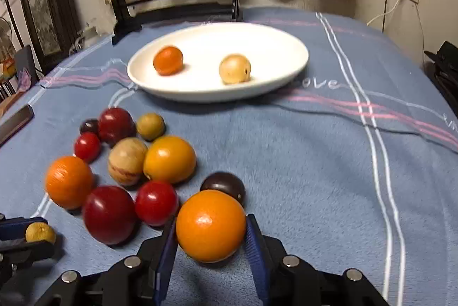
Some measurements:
| the orange @ column 211, row 219 width (real) (centimeters) | 3.6 |
| shallower of the smaller red fruit @ column 157, row 203 and the orange @ column 211, row 219 | orange |
| the yellow fruit @ column 171, row 157 observed depth (centimeters) | 15.0 |
